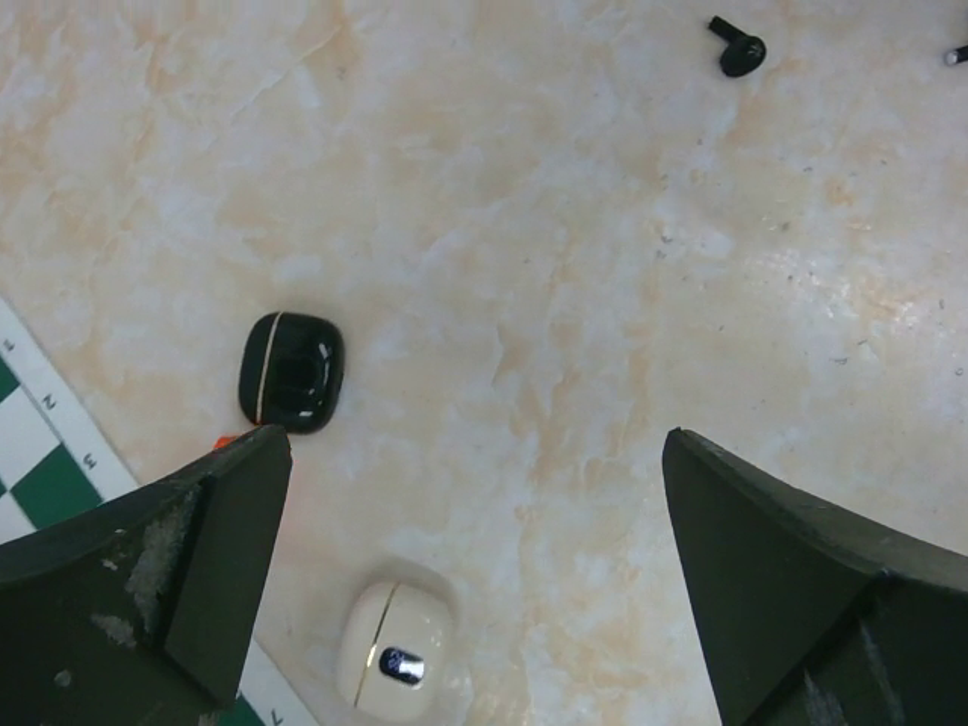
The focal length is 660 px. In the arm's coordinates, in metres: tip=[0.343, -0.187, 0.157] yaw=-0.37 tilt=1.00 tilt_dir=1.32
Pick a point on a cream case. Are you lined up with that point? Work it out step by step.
Cream case: pixel (395, 649)
Where the gripper would land if lowered straight down: (527, 444)
Gap right in the picture ≈ -0.052 m
Gap up in the picture ≈ -0.082 m
Picture right, in the arm's axes = (cos(yaw), sin(yaw)) = (cos(-0.37), sin(-0.37)) = (0.932, -0.362)
Picture up, in the arm's axes = (-sin(yaw), cos(yaw)) = (0.362, 0.932)
Move = gap right × picture right + gap up × picture up = -0.052 × (0.932, -0.362) + (-0.082) × (0.362, 0.932) = (-0.078, -0.058) m
New position = tip + move = (0.343, -0.187) + (-0.078, -0.058) = (0.265, -0.245) m
Length of the move = √((-0.078)² + (-0.058)²) = 0.097 m
Lined up (within 0.02 m)? 0.097 ≥ 0.02, so no
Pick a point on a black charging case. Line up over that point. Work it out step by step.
Black charging case: pixel (289, 371)
Where the gripper would land if lowered straight down: (527, 444)
Gap right in the picture ≈ -0.100 m
Gap up in the picture ≈ 0.031 m
Picture right, in the arm's axes = (cos(yaw), sin(yaw)) = (cos(-0.37), sin(-0.37)) = (0.932, -0.362)
Picture up, in the arm's axes = (-sin(yaw), cos(yaw)) = (0.362, 0.932)
Move = gap right × picture right + gap up × picture up = -0.100 × (0.932, -0.362) + 0.031 × (0.362, 0.932) = (-0.082, 0.065) m
New position = tip + move = (0.343, -0.187) + (-0.082, 0.065) = (0.261, -0.122) m
Length of the move = √((-0.082)² + 0.065²) = 0.105 m
Lined up to begin with (within 0.02 m)? 0.105 ≥ 0.02, so no
